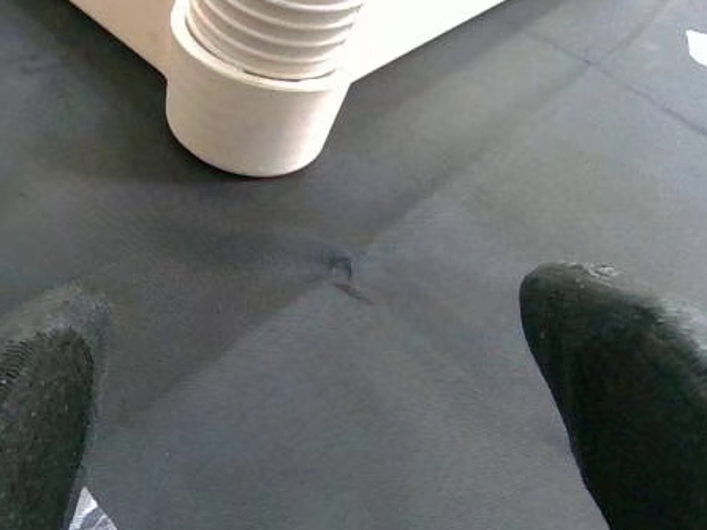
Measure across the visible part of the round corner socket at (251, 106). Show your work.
True size ≈ 5.6 cm
Edges: (165, 68), (324, 139)
Size in the image = sqrt((324 - 165)^2 + (139 - 68)^2) = 174 px
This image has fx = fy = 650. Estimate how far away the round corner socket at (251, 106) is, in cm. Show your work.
Distance from the camera = focal length * true size / size in the image = 650 * 5.6 / 174 = 20.9 cm
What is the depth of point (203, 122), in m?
0.201
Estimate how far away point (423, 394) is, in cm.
18.2
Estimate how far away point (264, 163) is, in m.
0.212
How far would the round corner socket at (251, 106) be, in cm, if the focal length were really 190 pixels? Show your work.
Distance from the camera = focal length * true size / size in the image = 190 * 5.6 / 174 = 6.1 cm
